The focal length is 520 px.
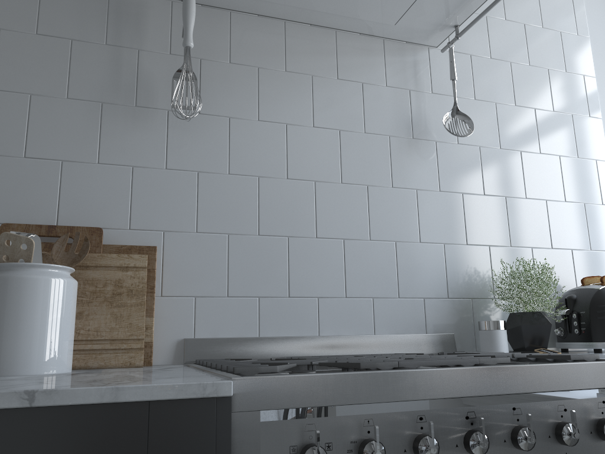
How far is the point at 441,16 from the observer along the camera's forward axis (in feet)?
5.22

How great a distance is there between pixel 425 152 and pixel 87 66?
39.8 inches

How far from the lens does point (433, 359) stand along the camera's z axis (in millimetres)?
986

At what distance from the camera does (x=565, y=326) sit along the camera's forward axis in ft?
5.14

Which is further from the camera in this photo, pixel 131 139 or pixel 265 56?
pixel 265 56

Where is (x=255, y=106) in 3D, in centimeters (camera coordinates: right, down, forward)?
(-13, -35, 150)

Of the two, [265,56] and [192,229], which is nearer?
[192,229]

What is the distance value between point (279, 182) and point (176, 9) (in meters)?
0.57

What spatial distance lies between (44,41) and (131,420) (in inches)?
42.7

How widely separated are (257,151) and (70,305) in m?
0.66

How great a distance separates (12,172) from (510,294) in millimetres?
1407

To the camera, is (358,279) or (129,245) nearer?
(129,245)

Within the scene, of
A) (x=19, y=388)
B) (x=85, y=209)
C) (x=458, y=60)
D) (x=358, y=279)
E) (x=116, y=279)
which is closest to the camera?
(x=19, y=388)

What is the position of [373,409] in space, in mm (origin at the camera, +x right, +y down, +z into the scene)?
(107, 275, 789)

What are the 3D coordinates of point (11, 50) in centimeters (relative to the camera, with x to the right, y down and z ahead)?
(-73, -44, 132)

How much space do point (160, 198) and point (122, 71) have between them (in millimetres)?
359

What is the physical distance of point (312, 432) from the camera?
75 cm

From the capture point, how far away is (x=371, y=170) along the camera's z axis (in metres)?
1.58

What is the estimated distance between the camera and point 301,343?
138cm

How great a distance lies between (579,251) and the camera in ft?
5.83

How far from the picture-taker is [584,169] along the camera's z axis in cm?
186

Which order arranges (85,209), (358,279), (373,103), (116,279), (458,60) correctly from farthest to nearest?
(458,60) > (373,103) > (358,279) > (85,209) > (116,279)

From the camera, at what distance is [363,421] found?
30.7 inches
